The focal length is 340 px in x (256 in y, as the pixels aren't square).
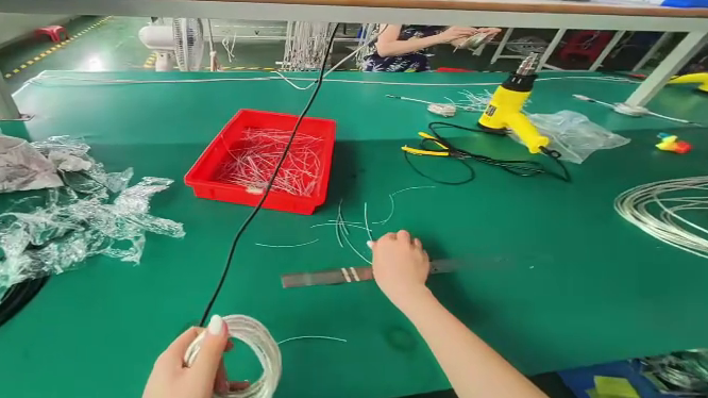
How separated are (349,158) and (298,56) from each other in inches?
84.04

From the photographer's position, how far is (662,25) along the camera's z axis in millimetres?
866

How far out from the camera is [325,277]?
551 mm

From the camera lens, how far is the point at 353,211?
2.189 feet

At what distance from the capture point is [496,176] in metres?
0.86

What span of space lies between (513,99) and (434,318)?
0.81m

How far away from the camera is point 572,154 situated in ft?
3.34

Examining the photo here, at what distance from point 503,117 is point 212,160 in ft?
2.65

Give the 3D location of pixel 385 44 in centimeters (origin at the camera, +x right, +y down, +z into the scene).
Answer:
(15.2, -89.9, 143.8)

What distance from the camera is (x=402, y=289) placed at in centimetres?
49.8

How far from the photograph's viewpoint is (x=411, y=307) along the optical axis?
1.574 ft

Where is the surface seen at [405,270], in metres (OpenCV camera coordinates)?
(0.056, 0.114, 0.516)

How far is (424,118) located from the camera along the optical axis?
107.4 centimetres

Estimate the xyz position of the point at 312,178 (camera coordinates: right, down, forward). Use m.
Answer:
(-0.087, -0.056, 0.717)

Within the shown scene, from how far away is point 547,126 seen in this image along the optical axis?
1145mm

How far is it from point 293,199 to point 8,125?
768 millimetres
